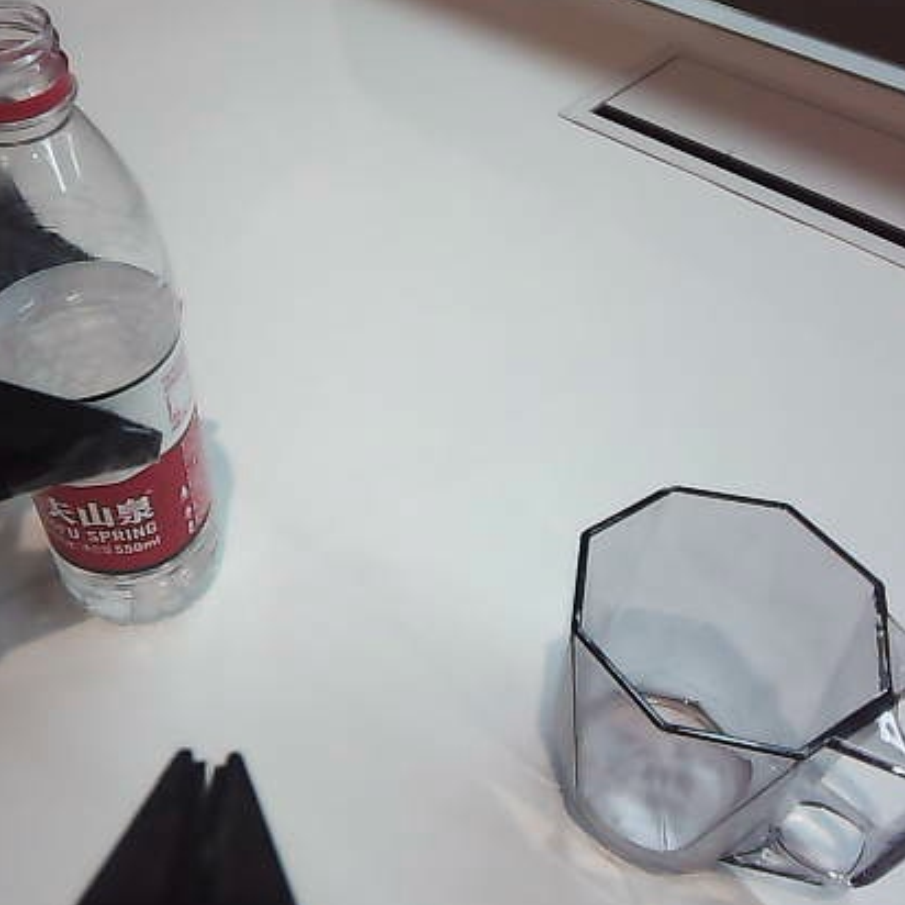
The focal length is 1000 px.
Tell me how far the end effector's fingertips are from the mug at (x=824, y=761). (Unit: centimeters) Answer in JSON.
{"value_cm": 20.7}
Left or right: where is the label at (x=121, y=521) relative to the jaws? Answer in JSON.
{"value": "left"}
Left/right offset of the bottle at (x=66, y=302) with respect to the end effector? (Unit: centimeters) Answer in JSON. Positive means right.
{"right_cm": -5.7}
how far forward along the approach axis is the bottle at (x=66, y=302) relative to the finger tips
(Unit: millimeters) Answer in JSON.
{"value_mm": 171}
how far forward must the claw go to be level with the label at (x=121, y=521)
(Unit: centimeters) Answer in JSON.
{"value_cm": 19.4}
